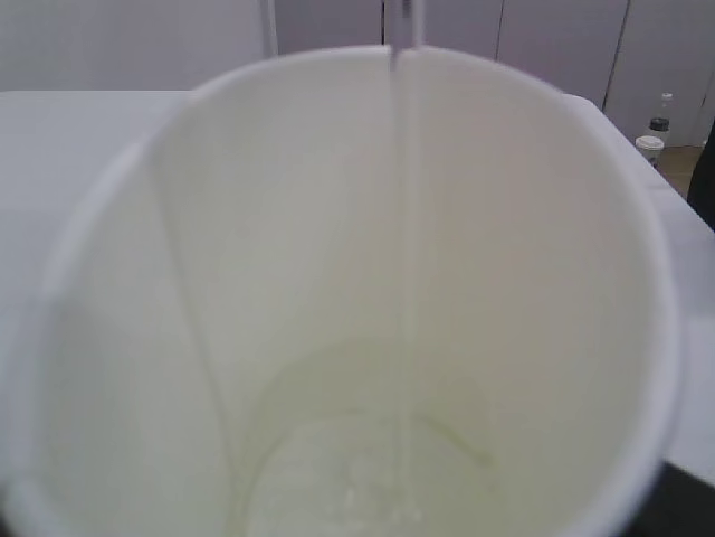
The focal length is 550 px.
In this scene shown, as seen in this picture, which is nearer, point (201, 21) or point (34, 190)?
point (34, 190)

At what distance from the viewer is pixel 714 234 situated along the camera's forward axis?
346mm

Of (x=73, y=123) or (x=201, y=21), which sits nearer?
(x=73, y=123)

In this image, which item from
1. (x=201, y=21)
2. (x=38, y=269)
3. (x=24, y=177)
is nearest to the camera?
(x=38, y=269)

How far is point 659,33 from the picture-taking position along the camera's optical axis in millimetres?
1778

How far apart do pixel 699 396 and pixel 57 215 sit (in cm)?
37.5

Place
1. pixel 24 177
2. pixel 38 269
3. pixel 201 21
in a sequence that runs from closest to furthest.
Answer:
pixel 38 269
pixel 24 177
pixel 201 21

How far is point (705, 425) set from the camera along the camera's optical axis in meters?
0.22

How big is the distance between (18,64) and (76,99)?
0.11 meters

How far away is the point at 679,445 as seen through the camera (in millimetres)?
216

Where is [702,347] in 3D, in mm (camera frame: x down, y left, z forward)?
(46, -162, 261)

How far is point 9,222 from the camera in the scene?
35.6 cm

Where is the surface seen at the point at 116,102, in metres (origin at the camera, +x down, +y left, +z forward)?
(-0.144, 0.235, 0.541)

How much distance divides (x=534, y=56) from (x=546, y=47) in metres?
0.04

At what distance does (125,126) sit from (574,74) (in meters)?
1.72

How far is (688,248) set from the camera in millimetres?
333

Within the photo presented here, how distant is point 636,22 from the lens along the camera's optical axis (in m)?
1.76

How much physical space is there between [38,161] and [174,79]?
0.48m

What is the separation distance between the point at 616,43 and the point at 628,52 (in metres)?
0.06

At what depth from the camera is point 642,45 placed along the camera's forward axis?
70.91 inches

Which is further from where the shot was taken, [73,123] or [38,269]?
[73,123]

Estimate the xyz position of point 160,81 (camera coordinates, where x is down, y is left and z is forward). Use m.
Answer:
(-0.254, 0.297, 0.834)

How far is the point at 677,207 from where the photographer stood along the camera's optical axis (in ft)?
1.23
